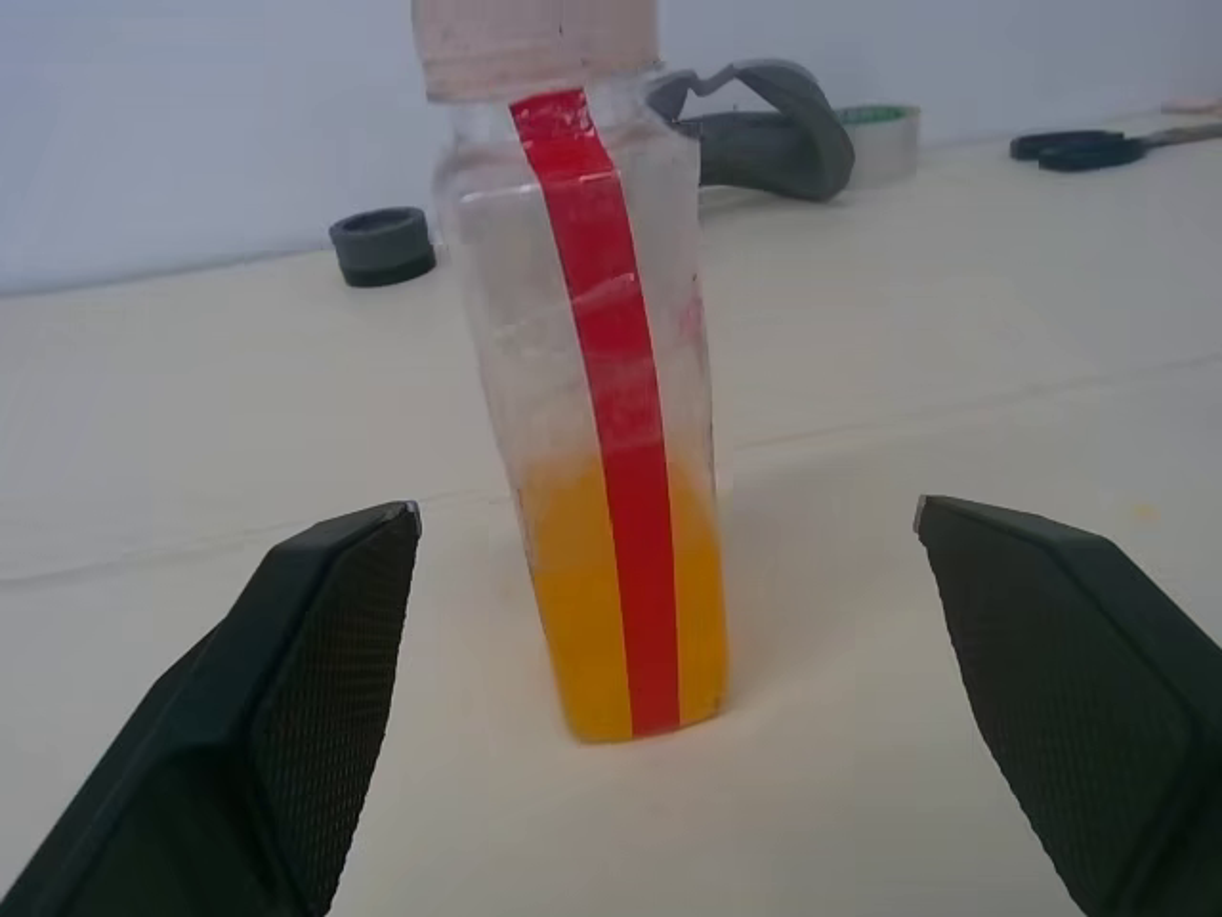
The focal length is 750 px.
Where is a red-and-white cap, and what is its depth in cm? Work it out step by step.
Position in the image: (482, 48)
Endpoints: (419, 50), (657, 50)
Span in the image = 657 − 419 = 238 px
Real span ≈ 3.9 cm
Distance = focal length × real span / span in the image = 750 × 3.9 / 238 = 12.3 cm
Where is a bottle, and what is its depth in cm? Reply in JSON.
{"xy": [566, 182], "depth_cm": 11.9}
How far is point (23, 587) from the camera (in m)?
0.264
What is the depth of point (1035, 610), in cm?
7.6
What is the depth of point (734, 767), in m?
0.167
